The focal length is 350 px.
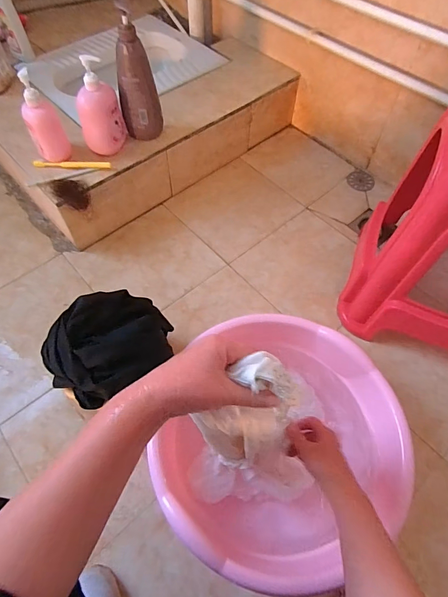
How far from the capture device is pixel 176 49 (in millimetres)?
1086

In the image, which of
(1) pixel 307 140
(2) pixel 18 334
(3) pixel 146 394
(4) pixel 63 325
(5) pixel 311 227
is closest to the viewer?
(3) pixel 146 394

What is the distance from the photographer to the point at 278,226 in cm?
94.1

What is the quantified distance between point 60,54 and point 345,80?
81.7cm

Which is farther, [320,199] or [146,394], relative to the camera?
[320,199]

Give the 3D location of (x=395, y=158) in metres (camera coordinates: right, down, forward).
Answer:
(0.464, -0.380, 0.963)

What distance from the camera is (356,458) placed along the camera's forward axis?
601 millimetres

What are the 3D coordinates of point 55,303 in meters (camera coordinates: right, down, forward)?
(-0.381, 0.012, 0.791)

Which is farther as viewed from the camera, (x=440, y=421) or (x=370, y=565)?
(x=440, y=421)

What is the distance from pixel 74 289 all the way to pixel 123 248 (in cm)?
15.7

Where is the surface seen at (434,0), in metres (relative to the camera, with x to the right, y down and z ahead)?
(0.418, -0.591, 0.706)

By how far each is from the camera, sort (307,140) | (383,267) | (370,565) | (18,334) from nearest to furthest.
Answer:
(370,565)
(383,267)
(18,334)
(307,140)

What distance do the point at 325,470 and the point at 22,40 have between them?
1.264 m

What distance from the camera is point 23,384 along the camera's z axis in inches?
27.95

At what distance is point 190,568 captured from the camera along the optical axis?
22.22 inches

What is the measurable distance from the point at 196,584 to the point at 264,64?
4.055 feet

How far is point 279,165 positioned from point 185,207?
1.034 ft

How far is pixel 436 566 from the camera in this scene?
1.876 feet

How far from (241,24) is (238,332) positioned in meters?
0.989

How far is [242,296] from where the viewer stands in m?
0.833

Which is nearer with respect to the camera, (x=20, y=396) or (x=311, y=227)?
(x=20, y=396)

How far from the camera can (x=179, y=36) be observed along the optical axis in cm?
111.3

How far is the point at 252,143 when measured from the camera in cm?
107.3
